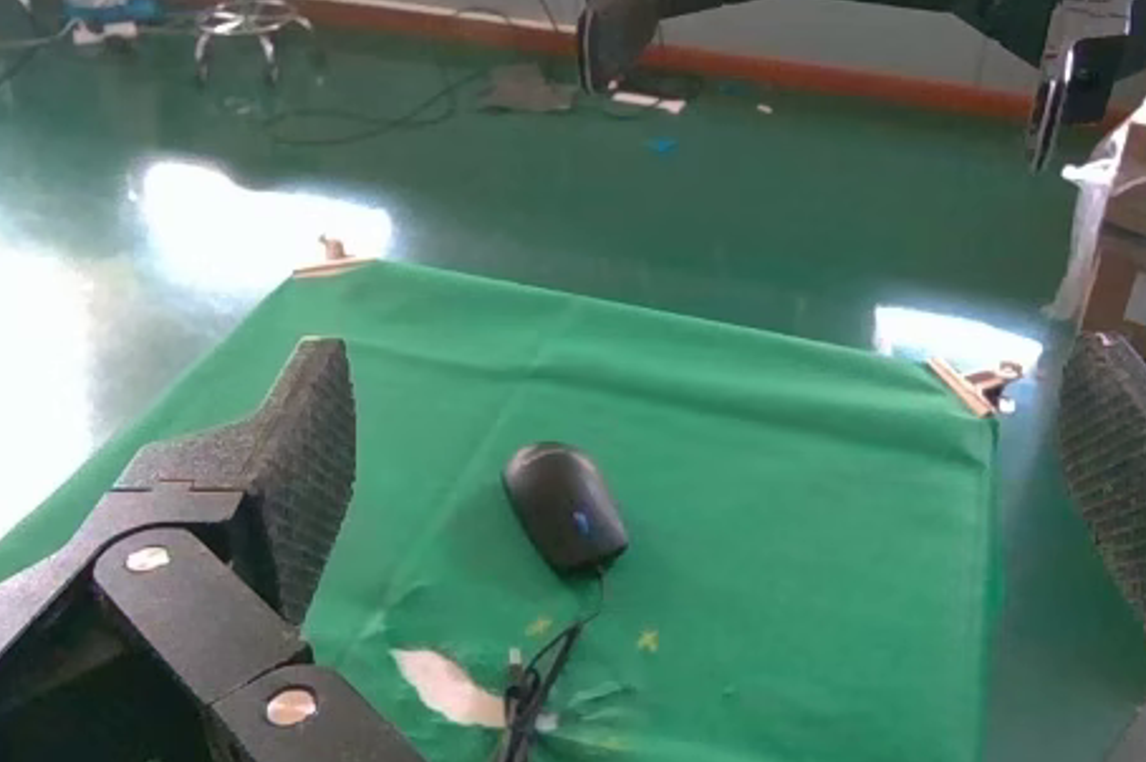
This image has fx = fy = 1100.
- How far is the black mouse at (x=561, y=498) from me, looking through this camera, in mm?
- Roughly 692 millimeters
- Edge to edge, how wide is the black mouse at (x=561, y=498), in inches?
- Roughly 2.3 inches
